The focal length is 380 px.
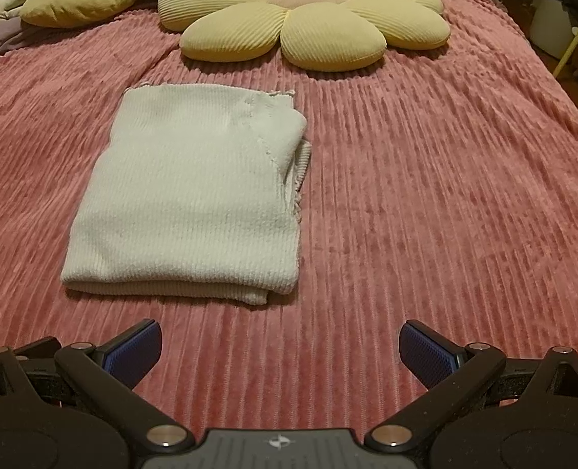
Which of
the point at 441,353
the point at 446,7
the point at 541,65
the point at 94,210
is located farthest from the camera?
the point at 446,7

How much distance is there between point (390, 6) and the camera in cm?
54.3

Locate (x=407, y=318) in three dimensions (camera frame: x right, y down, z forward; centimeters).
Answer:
(9.5, 6.7, 29.1)

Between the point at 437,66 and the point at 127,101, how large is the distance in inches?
17.65

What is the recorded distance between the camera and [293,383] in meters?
0.265

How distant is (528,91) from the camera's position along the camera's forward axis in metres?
0.493

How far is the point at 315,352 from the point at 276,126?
228 millimetres

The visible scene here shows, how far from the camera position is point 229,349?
11.09 inches

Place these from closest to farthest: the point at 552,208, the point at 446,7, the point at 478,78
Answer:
1. the point at 552,208
2. the point at 478,78
3. the point at 446,7

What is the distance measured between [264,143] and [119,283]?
186 millimetres

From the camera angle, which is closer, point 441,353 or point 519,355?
point 441,353

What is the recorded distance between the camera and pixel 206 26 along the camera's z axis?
0.507m

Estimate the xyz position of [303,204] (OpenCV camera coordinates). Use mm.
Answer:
(14, -29, 369)

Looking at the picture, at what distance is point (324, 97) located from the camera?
1.555ft

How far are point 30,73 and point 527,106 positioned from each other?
889 millimetres

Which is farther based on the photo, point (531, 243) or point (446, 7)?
point (446, 7)

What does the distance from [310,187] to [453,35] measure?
1.630 feet

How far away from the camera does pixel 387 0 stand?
1.835ft

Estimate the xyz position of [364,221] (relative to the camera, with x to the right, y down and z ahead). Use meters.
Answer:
(0.071, -0.012, 0.354)

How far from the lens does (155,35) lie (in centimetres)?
63.0

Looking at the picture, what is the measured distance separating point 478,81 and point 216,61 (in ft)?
1.304

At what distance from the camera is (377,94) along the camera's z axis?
0.474 meters

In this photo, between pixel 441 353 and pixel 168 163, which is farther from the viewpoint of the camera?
pixel 168 163
